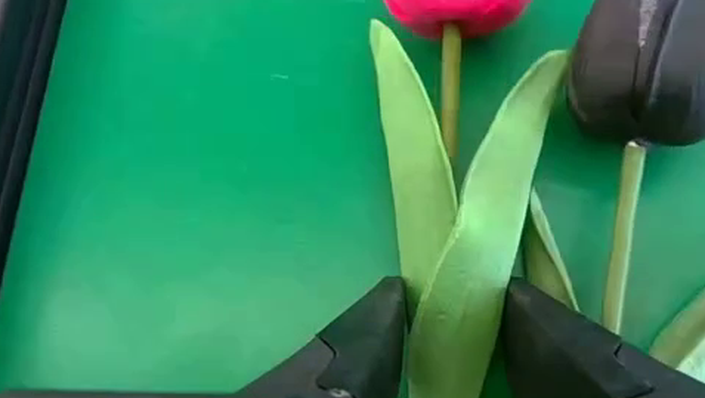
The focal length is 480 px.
> Please compute the straight-line distance between the dark maroon tulip seen at 668,40 and the spot at 380,216. Use mm.
The straight-line distance between the dark maroon tulip seen at 668,40 and the spot at 380,216 is 71 mm.
> Please compute the straight-line distance between the spot at 204,241 and the spot at 612,151. Use mm.
The straight-line distance between the spot at 204,241 and the spot at 612,151 is 104 mm.
> Please compute the straight-line distance between the spot at 597,277 and the spot at 674,24. Use mm.
The straight-line distance between the spot at 597,277 and the spot at 674,24 is 54 mm.
